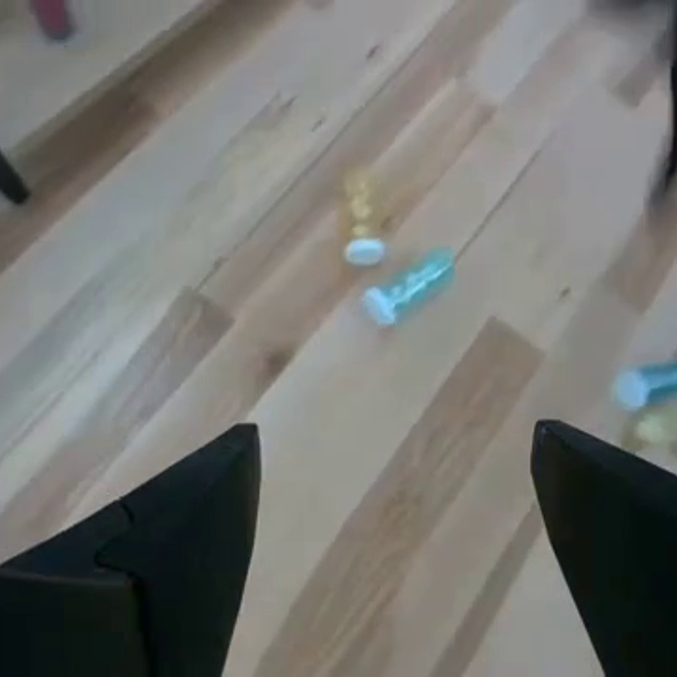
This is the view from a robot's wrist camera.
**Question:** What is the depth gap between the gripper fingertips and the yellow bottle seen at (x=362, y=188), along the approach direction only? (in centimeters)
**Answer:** roughly 34.4 cm

